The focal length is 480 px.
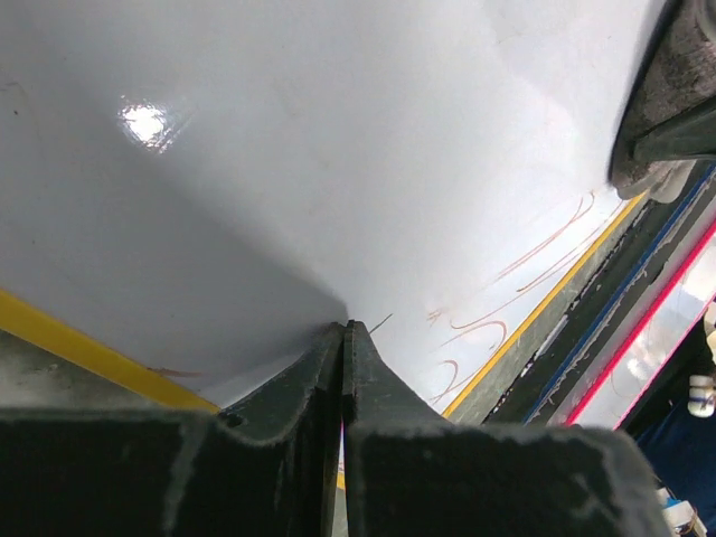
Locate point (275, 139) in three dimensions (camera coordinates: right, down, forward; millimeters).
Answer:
(-18, -28, 106)

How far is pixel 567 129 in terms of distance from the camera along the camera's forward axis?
0.179m

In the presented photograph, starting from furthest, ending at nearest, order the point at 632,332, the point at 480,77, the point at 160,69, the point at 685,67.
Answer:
1. the point at 632,332
2. the point at 685,67
3. the point at 480,77
4. the point at 160,69

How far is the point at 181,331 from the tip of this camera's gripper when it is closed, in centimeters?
5.0

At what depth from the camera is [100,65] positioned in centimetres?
7.9

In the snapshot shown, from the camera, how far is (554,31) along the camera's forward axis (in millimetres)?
146

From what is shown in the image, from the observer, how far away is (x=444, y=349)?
206 mm

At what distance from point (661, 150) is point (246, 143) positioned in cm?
18.0

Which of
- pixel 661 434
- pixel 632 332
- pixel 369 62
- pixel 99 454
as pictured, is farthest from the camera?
pixel 661 434

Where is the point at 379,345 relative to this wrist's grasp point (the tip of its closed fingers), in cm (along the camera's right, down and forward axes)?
(1.3, 0.9, 2.3)

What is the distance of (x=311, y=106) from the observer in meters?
0.107

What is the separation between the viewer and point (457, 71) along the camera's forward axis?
0.129m

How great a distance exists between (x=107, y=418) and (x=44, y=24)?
0.068 metres

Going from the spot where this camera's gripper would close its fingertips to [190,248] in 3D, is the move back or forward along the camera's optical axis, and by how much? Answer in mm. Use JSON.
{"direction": "back", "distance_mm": 43}

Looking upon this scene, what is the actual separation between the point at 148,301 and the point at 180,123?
0.040 meters

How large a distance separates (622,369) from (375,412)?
0.489m

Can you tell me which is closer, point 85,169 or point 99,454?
point 99,454

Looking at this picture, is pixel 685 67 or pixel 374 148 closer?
pixel 374 148

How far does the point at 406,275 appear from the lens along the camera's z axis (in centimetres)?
16.1

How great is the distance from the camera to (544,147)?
17.5 cm

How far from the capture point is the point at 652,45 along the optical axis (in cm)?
18.8

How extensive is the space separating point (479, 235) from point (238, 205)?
0.099 metres

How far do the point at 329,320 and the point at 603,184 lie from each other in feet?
0.520

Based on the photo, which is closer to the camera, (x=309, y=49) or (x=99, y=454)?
(x=99, y=454)

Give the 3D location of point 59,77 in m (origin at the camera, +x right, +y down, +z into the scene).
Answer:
(-0.048, -0.030, 0.077)

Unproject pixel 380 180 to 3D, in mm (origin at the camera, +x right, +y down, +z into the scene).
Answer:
(6, -24, 132)

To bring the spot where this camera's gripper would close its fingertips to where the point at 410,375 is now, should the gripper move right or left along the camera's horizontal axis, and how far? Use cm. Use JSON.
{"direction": "right", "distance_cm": 2.6}
